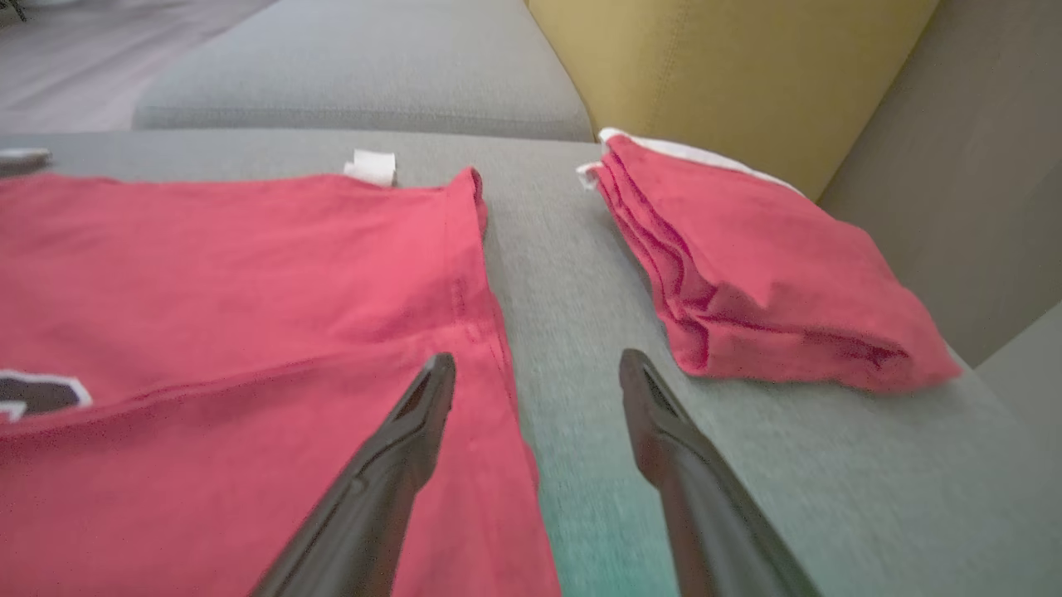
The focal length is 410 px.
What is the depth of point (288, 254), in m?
0.182
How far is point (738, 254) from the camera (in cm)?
17.2
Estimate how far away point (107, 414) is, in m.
0.118
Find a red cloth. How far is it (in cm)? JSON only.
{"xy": [786, 308], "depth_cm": 16.4}
